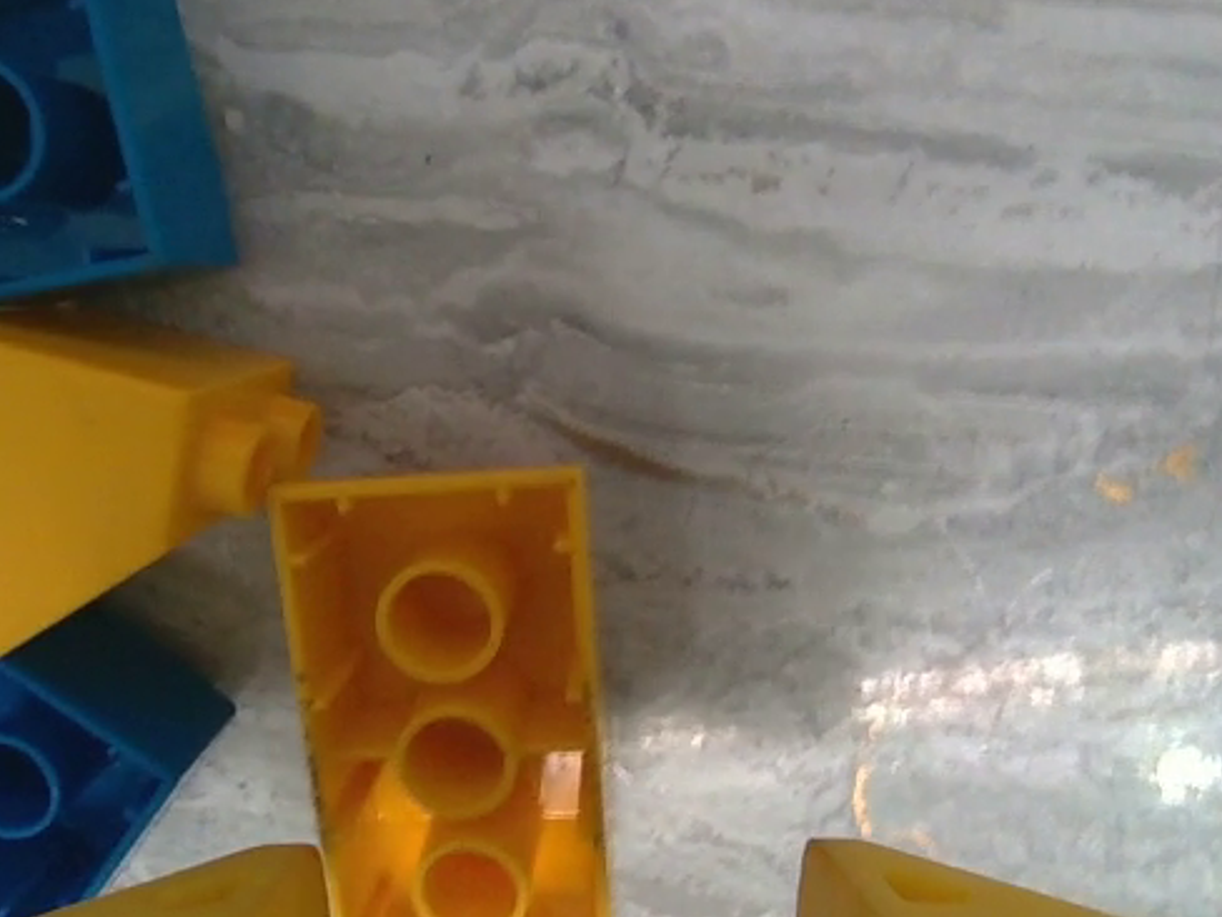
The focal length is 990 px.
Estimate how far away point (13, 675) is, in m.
0.10
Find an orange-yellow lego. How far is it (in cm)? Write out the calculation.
Position in the image: (439, 590)
Opposite edges: (312, 760), (599, 738)
Size in pixels = sqrt((599 - 312)^2 + (760 - 738)^2) = 288 px
Physical size ≈ 3.1 cm
Distance from the camera = focal length * physical size / size in pixels = 990 * 3.1 / 288 = 10.7 cm
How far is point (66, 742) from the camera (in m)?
0.12
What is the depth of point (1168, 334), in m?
0.11
